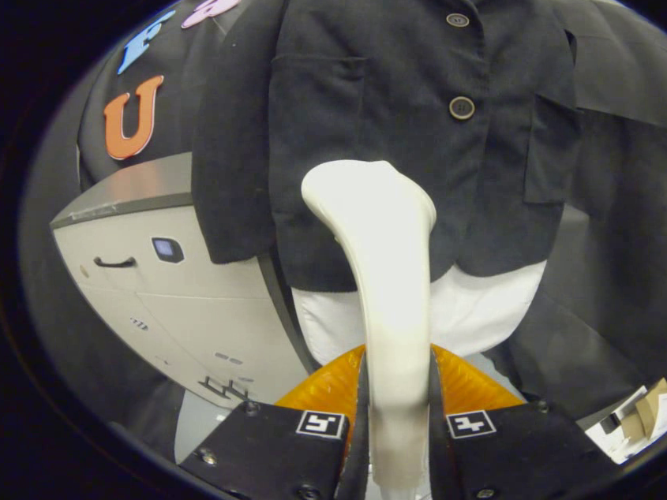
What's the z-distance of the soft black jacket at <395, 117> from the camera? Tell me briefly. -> Maybe 0.166 m.
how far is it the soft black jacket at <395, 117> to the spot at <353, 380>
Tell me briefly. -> Somewhere around 0.199 m.
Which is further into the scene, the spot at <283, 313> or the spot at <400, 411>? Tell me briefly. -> The spot at <283, 313> is the farther one.
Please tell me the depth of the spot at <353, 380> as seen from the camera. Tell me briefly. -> It's roughly 0.099 m from the lens.
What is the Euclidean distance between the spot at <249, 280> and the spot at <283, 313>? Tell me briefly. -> It's about 0.065 m.
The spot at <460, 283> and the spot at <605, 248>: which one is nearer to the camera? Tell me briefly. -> That would be the spot at <460, 283>.
